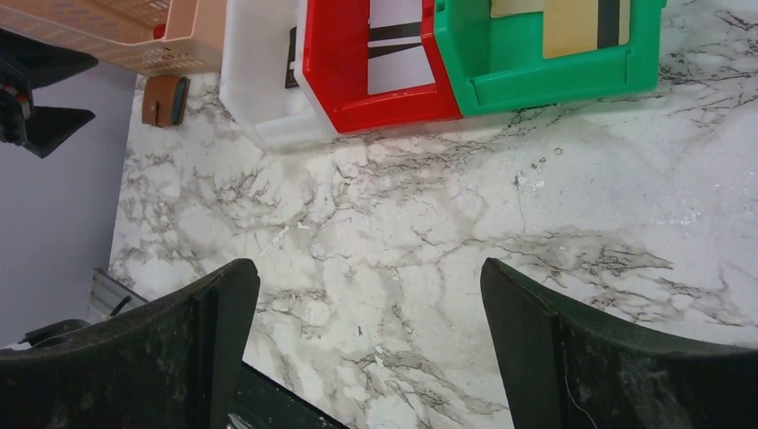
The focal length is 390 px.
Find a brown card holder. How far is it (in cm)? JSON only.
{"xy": [166, 88], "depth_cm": 58.1}
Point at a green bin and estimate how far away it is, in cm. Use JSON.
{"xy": [503, 78], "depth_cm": 25.3}
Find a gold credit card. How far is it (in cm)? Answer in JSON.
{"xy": [585, 22], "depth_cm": 26.4}
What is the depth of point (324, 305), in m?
0.392
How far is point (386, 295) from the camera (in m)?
0.351
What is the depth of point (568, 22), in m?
0.270
